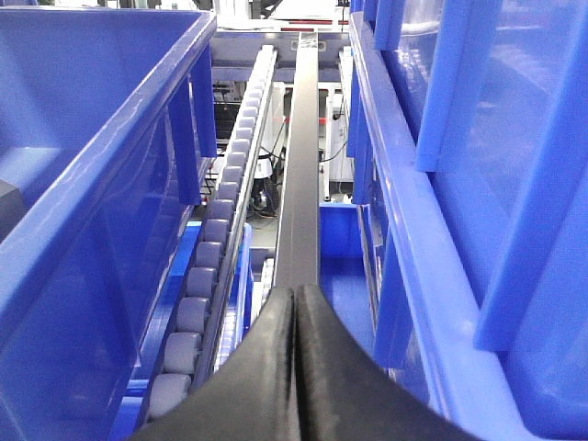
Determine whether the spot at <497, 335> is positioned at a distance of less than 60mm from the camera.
No.
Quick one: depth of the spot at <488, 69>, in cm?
Around 16.1cm.
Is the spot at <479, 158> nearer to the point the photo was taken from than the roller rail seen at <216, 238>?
Yes.
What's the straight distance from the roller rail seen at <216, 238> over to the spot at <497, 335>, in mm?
Around 373mm.
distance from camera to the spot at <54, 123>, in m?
Around 0.546m.
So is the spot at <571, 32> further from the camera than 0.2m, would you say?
No.
